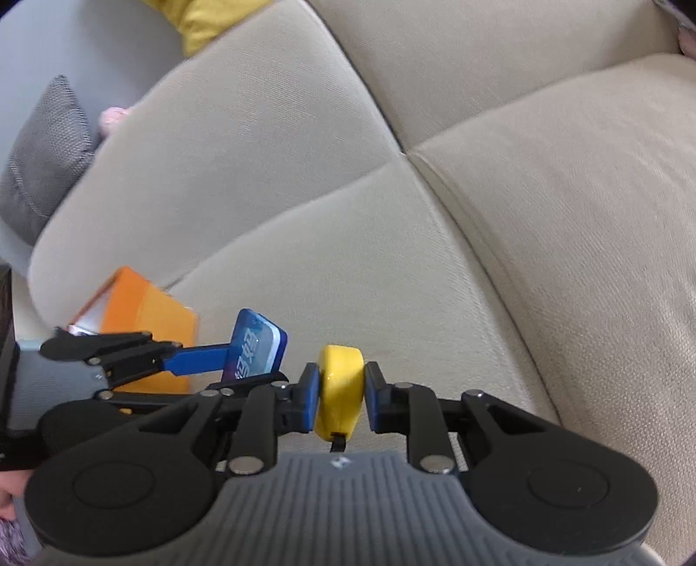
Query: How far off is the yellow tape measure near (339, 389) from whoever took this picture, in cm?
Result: 12.0 cm
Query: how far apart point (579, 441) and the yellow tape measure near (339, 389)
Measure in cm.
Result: 8.5 cm
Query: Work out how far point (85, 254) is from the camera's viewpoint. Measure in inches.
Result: 18.6 in
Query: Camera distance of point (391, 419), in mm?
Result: 92 mm
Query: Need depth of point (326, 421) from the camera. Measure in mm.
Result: 117 mm
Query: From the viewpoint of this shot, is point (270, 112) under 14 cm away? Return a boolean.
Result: false
